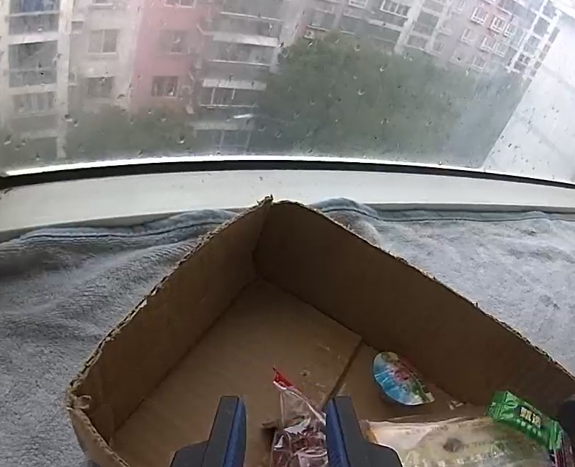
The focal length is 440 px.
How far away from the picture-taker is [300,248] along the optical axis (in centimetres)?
26.3

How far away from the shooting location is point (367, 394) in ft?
0.79

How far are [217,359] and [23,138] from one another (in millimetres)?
191

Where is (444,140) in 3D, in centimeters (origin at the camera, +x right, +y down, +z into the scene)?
(15.4, -9.5, 41.4)

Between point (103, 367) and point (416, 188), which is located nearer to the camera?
point (103, 367)

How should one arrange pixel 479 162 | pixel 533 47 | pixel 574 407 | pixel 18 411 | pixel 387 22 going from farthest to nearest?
pixel 479 162, pixel 533 47, pixel 387 22, pixel 18 411, pixel 574 407

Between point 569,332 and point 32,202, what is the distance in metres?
0.46

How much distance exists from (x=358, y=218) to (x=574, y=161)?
1.381 feet

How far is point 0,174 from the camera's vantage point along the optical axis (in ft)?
0.83

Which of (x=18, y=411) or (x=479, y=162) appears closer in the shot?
(x=18, y=411)

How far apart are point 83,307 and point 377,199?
0.25 m

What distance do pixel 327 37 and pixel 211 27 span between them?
0.08 m

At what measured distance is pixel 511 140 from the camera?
453 mm

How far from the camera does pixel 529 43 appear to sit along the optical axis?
1.173 feet

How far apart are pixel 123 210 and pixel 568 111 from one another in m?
0.51

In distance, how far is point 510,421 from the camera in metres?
0.20

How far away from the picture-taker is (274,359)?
0.24 meters

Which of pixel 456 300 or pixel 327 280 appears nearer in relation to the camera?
pixel 456 300

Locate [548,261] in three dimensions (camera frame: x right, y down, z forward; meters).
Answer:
(0.289, 0.022, 0.431)

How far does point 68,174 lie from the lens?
279 mm

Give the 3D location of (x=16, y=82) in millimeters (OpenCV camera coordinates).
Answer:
(-163, -98, 224)

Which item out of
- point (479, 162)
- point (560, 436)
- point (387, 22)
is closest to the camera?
point (560, 436)

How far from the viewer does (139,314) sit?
0.17 m
